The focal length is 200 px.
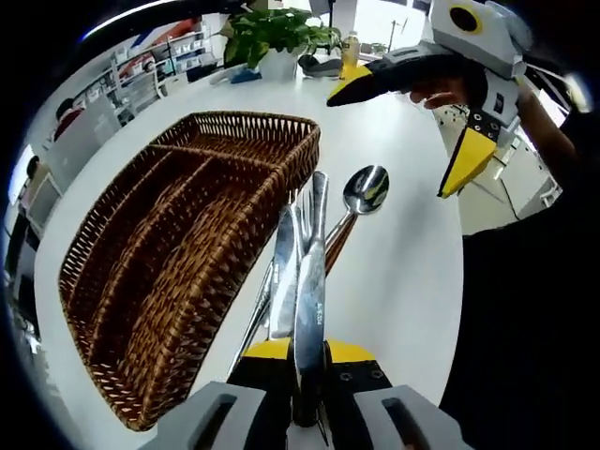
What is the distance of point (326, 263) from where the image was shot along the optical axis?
170mm

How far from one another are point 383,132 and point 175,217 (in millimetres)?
344

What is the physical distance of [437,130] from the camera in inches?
13.69

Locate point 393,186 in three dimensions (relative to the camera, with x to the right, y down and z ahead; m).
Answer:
(0.103, -0.069, 0.227)

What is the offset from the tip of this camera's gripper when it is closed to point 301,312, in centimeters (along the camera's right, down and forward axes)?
(-0.4, -0.2, 0.4)

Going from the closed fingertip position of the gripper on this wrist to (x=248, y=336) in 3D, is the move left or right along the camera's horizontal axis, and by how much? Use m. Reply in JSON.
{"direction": "left", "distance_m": 0.046}

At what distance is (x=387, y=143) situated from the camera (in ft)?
0.92

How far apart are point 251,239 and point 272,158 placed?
13.2 cm

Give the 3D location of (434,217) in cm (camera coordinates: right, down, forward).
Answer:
(14.9, -2.9, 20.5)

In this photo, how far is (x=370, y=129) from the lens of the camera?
0.994ft

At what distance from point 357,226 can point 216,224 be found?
0.14m

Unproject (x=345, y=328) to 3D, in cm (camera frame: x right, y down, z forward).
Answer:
(2.7, 6.8, 14.4)

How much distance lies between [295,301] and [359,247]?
8.0cm

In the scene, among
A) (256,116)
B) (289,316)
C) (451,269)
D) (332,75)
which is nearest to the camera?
(289,316)

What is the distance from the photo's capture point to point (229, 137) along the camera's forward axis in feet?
0.86

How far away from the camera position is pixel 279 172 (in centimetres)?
15.4

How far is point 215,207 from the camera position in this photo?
191 millimetres

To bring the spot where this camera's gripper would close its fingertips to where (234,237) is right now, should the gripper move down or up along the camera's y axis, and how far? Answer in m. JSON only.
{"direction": "up", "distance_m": 0.053}

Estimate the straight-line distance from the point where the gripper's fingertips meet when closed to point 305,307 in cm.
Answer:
0.9

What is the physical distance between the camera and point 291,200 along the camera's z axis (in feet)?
0.64

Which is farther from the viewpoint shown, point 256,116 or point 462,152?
point 256,116

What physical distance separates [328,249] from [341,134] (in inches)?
8.37

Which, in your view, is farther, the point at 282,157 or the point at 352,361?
the point at 282,157

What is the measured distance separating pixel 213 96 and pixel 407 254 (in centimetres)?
65.2

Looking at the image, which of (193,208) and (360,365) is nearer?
(360,365)

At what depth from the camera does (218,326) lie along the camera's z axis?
0.14 meters

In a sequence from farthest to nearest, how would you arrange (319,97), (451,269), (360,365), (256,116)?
1. (319,97)
2. (256,116)
3. (451,269)
4. (360,365)
